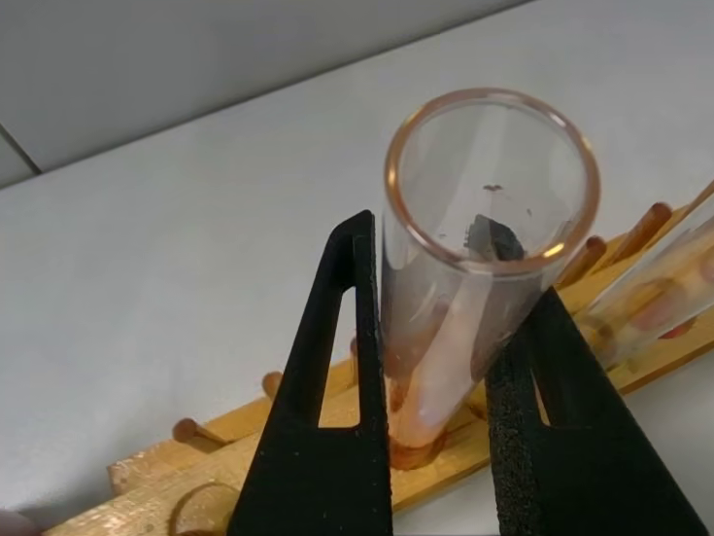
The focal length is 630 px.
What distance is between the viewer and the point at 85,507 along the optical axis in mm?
255

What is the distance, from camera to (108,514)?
0.559ft

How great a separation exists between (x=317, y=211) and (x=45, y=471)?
0.163 meters

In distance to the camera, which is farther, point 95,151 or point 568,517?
point 95,151

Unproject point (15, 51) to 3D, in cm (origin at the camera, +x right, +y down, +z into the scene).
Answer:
(-14.0, -8.9, 25.7)

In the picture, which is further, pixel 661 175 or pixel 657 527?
pixel 661 175

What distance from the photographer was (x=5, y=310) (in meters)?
0.290

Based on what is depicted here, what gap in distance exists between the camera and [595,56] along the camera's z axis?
34.4 cm

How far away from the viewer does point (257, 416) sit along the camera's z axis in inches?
7.86

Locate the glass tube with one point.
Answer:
(481, 201)

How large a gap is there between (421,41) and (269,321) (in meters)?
0.181

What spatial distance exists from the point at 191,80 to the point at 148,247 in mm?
85

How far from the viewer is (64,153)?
12.41 inches

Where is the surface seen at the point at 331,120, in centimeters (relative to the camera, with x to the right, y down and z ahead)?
(-1.3, -7.8, 33.0)

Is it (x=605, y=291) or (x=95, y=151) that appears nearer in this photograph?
(x=605, y=291)

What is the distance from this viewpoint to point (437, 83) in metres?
0.338

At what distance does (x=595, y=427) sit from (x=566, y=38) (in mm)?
322

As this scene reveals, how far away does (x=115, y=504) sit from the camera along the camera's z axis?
0.172m
